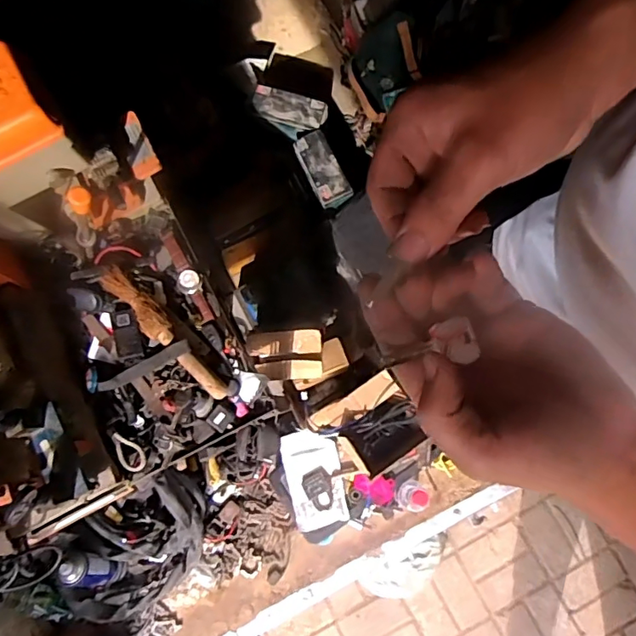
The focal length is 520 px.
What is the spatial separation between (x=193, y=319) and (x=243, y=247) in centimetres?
40.9

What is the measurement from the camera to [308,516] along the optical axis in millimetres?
1002

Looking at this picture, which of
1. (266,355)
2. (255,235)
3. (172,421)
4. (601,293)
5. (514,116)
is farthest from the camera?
(255,235)

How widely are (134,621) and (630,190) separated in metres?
1.308

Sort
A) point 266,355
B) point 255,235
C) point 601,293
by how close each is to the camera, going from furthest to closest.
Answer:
point 255,235 > point 266,355 > point 601,293

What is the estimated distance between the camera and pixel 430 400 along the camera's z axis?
23.7cm

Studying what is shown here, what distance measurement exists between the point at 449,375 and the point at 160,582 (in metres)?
1.201

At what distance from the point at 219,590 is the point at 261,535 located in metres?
0.160

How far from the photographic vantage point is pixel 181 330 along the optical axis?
0.774 m

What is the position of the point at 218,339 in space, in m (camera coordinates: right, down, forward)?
(-0.150, 0.032, 0.783)

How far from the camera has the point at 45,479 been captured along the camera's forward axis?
26.59 inches

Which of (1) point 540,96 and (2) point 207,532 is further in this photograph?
(2) point 207,532

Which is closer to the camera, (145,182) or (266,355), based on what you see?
(145,182)

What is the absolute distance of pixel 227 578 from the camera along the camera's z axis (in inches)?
48.11

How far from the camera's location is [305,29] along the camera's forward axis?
145.8 centimetres

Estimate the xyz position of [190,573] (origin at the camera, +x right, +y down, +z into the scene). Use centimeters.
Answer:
(-29.8, 59.4, 121.5)

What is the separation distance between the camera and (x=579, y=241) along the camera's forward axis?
316 mm

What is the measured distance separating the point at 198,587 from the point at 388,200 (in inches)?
47.91

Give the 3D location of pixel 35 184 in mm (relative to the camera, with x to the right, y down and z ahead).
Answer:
(-355, -168, 655)

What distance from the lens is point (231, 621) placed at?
1.192 metres

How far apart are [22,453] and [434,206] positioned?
2.297ft

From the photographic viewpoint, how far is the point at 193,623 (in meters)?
1.203
